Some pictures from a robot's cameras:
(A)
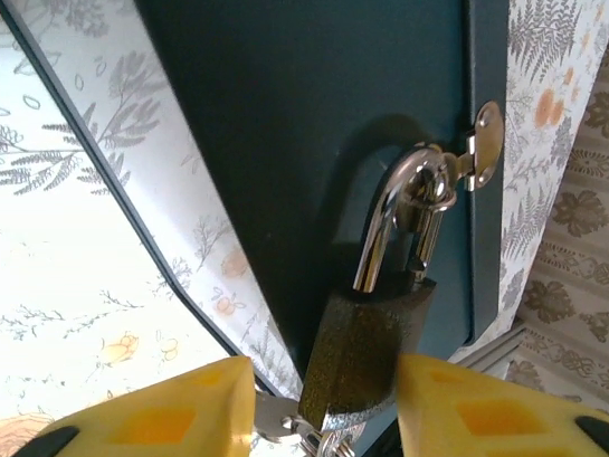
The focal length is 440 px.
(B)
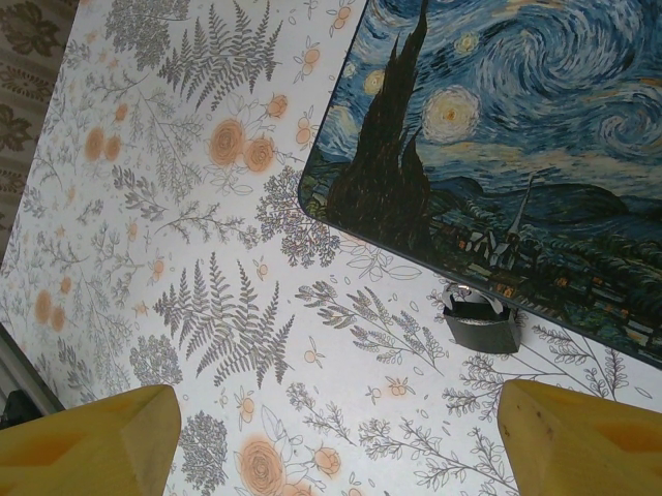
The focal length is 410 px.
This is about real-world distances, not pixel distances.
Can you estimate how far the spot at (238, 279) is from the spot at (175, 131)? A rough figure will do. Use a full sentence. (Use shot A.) The vector from the spot at (175, 131) to the spot at (238, 279) has a length of 91 mm.
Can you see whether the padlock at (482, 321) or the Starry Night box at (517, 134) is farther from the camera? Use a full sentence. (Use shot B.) Comparing the padlock at (482, 321) with the Starry Night box at (517, 134), the object at greater depth is the padlock.
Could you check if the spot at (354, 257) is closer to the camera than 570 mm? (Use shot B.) yes
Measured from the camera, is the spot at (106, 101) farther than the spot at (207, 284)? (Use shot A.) no
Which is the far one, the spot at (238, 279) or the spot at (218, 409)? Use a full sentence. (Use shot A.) Of the spot at (238, 279) and the spot at (218, 409), the more remote from the camera is the spot at (238, 279).
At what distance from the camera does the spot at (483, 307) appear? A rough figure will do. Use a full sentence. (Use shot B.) Measured from the camera, the spot at (483, 307) is 190 mm away.
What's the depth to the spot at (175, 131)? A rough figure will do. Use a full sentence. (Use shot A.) Looking through the camera, the spot at (175, 131) is about 188 mm away.
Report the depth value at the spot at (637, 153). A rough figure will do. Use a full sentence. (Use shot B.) Seen from the camera, the spot at (637, 153) lies at a depth of 126 mm.
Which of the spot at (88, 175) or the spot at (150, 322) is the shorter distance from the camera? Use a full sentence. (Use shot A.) Looking at the spot at (88, 175) and the spot at (150, 322), what sits nearer the lens is the spot at (88, 175).
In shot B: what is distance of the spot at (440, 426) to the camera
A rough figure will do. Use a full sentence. As far as I can tell, the spot at (440, 426) is 222 mm from the camera.
